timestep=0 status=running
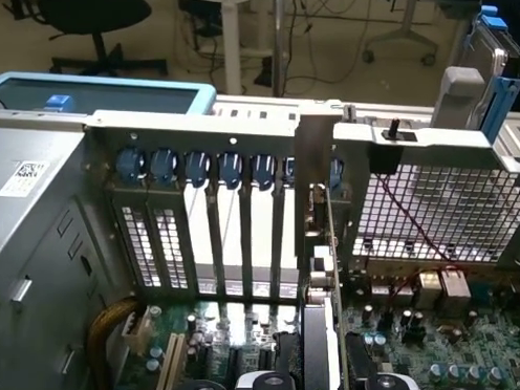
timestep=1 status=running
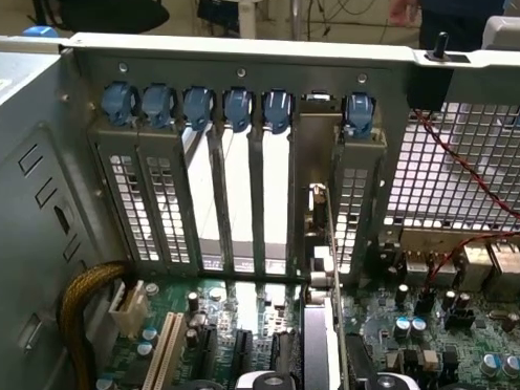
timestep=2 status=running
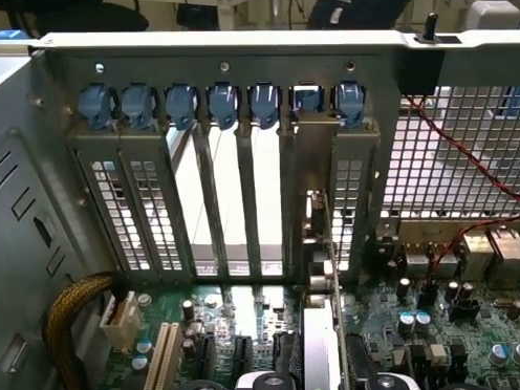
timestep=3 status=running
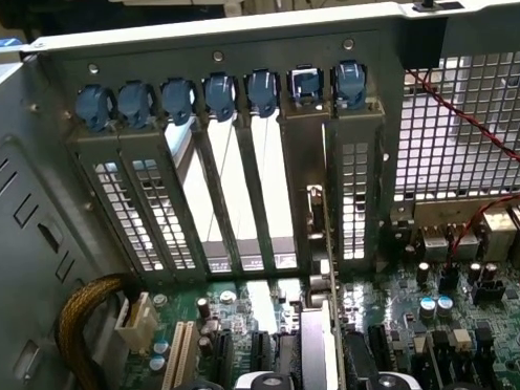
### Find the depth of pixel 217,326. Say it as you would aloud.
twenty-four centimetres

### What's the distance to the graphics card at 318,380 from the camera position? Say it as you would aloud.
thirteen centimetres

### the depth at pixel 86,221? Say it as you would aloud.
twenty-two centimetres

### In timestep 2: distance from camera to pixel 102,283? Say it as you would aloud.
nineteen centimetres

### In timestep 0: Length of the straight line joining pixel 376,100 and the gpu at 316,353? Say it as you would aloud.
two hundred thirty-eight centimetres

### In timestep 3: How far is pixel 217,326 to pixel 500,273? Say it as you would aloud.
seventeen centimetres

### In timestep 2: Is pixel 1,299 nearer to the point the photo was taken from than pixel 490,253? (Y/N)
Y

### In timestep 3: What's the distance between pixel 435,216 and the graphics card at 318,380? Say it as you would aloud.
fifteen centimetres

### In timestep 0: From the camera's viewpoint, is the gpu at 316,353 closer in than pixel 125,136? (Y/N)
Y

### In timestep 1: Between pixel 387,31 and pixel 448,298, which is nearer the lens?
pixel 448,298

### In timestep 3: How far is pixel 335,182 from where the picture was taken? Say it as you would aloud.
twenty-one centimetres

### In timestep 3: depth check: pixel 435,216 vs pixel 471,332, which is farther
pixel 435,216

